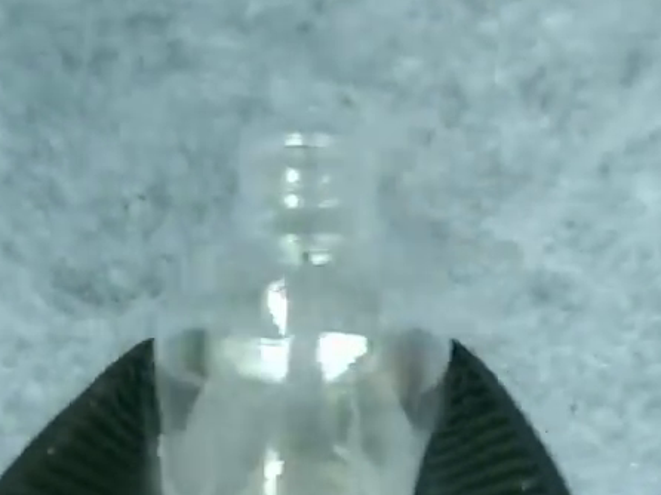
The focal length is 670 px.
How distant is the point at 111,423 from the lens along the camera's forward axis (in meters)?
0.097

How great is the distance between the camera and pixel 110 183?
0.353 feet

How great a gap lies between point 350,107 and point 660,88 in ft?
0.145

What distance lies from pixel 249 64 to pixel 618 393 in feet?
0.291

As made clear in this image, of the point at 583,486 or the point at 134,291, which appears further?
the point at 583,486

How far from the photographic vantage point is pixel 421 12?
9.3 centimetres

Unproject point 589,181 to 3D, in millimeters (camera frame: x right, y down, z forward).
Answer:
(40, -10, 105)

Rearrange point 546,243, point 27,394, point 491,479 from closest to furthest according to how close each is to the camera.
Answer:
point 491,479
point 546,243
point 27,394

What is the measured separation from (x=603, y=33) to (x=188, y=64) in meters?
0.059

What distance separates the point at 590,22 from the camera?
0.093m

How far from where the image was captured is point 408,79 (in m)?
0.097

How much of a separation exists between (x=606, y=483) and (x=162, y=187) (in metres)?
0.105

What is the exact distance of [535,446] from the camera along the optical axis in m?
0.093

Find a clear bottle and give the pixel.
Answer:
(300, 236)

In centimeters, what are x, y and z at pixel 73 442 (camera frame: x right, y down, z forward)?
(-3.5, 2.7, 9.2)

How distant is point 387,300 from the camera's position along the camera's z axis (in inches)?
4.35

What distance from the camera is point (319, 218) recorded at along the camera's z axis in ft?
0.337

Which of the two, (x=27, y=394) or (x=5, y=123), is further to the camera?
(x=27, y=394)
